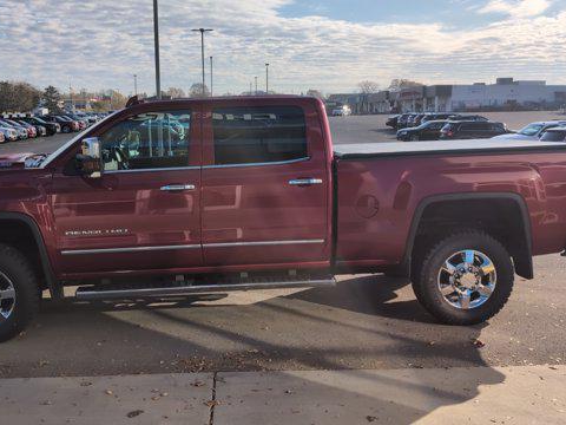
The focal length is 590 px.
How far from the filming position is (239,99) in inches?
196

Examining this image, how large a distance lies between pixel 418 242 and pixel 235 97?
6.83ft

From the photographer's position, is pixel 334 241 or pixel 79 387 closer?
pixel 79 387

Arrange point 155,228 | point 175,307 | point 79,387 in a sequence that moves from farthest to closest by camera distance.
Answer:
point 175,307, point 155,228, point 79,387

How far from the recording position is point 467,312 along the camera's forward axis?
17.1 ft

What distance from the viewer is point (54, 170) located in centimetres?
462

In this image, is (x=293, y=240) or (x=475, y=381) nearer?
(x=475, y=381)

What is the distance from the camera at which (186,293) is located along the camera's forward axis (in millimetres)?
4792

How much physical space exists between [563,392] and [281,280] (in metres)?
2.14

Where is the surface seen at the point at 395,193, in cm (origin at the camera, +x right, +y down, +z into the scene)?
(92, -16, 496)

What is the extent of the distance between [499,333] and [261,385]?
2238 millimetres

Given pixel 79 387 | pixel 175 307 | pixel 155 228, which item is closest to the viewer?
pixel 79 387

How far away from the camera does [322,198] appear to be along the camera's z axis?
487 centimetres

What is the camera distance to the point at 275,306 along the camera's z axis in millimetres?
5749

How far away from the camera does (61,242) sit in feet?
15.2

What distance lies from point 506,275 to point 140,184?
10.3ft

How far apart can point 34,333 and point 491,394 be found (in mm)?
3622

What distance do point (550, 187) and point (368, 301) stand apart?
6.34ft

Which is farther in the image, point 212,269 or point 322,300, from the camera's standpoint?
point 322,300

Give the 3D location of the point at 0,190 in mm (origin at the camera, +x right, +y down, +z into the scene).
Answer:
(-2195, -170, 4494)

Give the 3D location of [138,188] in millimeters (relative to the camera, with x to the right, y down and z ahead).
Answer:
(-1141, -191, 4632)

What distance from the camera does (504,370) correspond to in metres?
4.32

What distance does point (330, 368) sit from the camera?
4.30m
